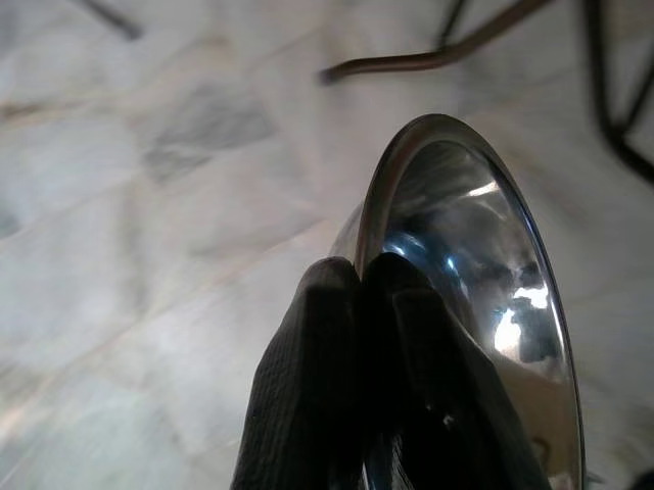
Q: Which one is closer to the lens, point (x=10, y=312) or point (x=472, y=248), in this image?
A: point (x=10, y=312) B: point (x=472, y=248)
A: B
Q: Could you check if point (x=475, y=181) is closer to the camera than 30 cm?
A: Yes B: No
A: A
Q: I need to know which is nearer the camera, point (x=321, y=264) or point (x=98, y=136).
A: point (x=321, y=264) B: point (x=98, y=136)
A: A
Q: how far away is point (x=475, y=181) from point (x=472, y=248)
A: 3 cm
Q: Camera distance of point (x=83, y=71)?
A: 79 cm B: 131 cm
A: A
Q: What depth does the camera see point (x=214, y=65) at?
A: 49 cm B: 33 cm C: 75 cm
A: C
Q: What's the straight distance from point (x=321, y=264) over to point (x=83, y=71)?
A: 92 cm B: 52 cm
A: A
Q: Judging from the image, how far is point (x=10, y=312) from point (x=98, y=136)?
A: 20 cm B: 37 cm
A: B
